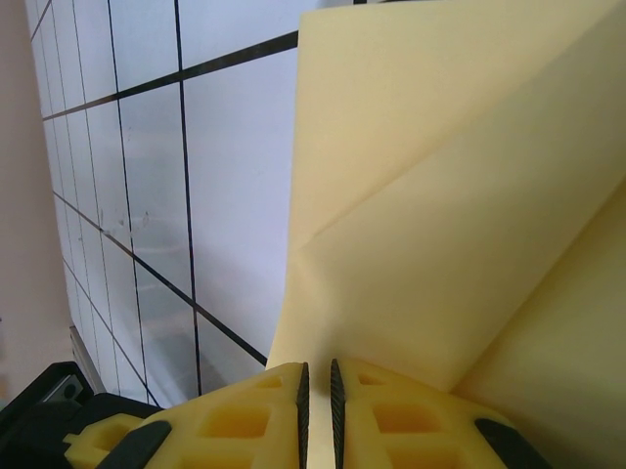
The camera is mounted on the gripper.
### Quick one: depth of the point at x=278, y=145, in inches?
About 4.4 inches.

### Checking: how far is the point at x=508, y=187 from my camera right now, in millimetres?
About 60 millimetres.

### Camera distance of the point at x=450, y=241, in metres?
About 0.068 metres.

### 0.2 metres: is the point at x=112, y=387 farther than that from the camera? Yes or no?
Yes.

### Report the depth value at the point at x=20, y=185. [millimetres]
About 560 millimetres.

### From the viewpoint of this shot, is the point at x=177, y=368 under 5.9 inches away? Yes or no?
No.

